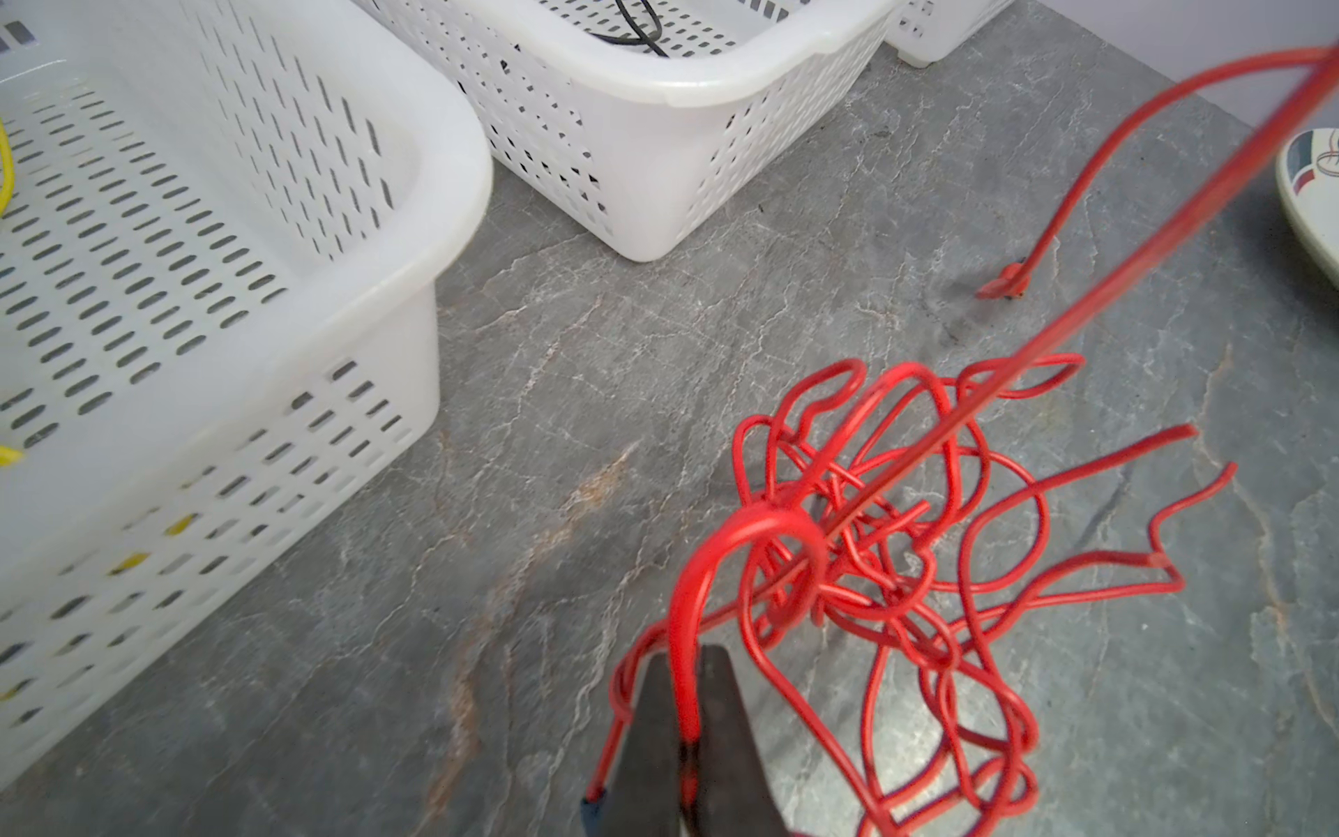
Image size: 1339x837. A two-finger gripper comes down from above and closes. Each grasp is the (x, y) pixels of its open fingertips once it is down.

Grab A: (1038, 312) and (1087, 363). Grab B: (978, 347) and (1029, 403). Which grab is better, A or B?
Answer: B

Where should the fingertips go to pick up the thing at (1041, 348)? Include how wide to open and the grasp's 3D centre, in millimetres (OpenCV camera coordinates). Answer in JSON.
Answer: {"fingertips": [[985, 345], [1038, 397]], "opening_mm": 30, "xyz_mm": [151, -18, 214]}

